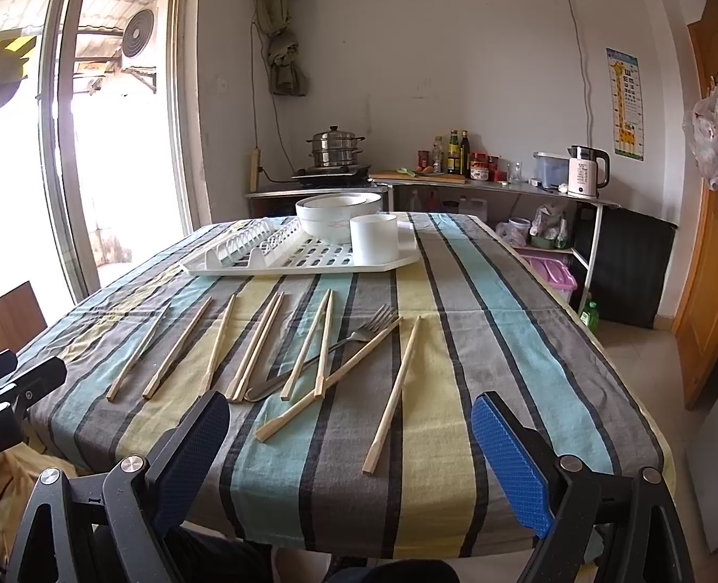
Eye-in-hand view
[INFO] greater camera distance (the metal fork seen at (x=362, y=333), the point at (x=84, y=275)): The point at (x=84, y=275)
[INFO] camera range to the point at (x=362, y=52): 1.557 metres
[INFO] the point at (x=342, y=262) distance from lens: 0.483 metres
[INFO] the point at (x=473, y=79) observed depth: 1.464 metres
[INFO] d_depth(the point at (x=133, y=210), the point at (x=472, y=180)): 1.027 metres
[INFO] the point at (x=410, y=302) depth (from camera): 0.374 metres
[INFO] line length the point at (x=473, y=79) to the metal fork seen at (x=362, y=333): 1.799 metres
